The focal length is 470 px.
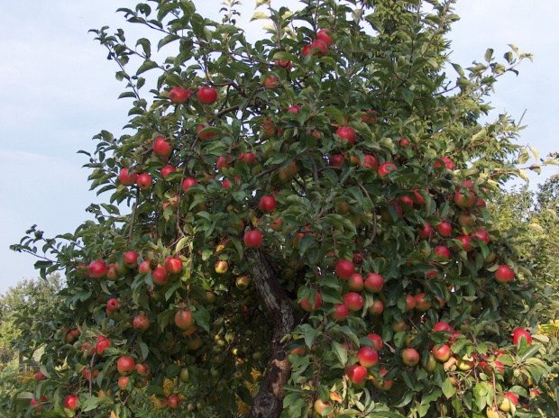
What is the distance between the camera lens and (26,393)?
8.64ft

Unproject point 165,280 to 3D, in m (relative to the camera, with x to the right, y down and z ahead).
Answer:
(-0.54, 0.34, 2.21)

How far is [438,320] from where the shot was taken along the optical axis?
2430 mm

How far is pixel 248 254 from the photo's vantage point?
2803mm

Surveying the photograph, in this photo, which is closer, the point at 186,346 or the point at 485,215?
the point at 485,215

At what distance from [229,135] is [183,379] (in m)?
1.45

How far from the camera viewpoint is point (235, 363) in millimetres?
3646

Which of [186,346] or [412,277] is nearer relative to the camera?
[412,277]

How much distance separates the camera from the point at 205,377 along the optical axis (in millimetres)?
3234

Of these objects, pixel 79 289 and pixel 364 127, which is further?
pixel 79 289

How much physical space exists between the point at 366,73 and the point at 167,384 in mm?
4303

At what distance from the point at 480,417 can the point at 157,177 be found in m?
1.98

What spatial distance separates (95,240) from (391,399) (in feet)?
6.57

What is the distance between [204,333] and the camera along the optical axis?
323 centimetres

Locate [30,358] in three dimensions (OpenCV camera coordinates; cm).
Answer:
(-167, 101, 315)

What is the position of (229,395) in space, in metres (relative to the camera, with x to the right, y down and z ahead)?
(-0.36, 1.33, 3.35)

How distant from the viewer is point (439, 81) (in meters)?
2.62

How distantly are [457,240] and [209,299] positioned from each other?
137cm

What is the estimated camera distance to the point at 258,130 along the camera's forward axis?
114 inches

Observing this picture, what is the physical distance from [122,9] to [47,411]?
215cm

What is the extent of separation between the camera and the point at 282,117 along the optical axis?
6.95 feet
